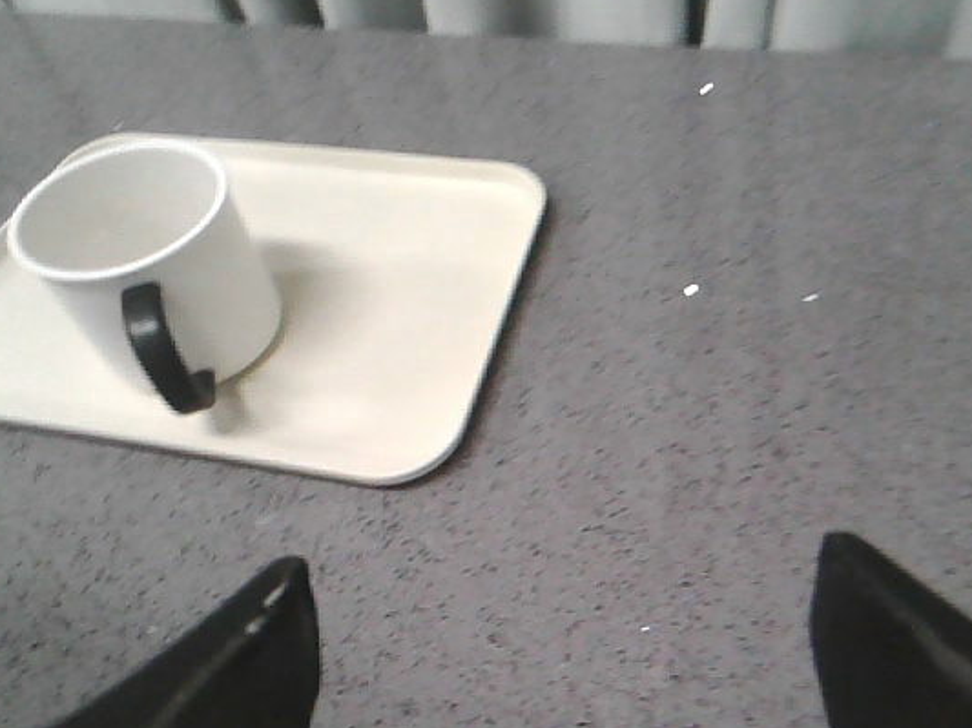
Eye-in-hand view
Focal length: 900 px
L/R offset from the jaws to the mug (millimeters; use signs: + is right): -212
the mug distance along gripper axis (millimeters): 338
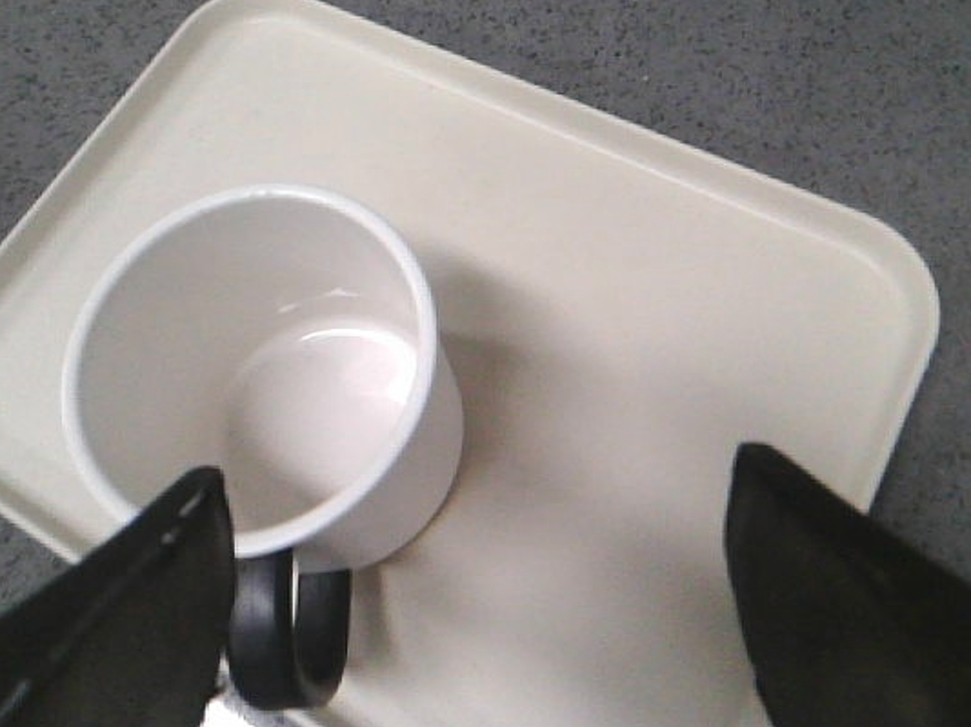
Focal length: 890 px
L/R offset from the jaws to the mug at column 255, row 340 (millimeters; use signs: + is right): -78
the mug distance along gripper axis (millimeters): 180
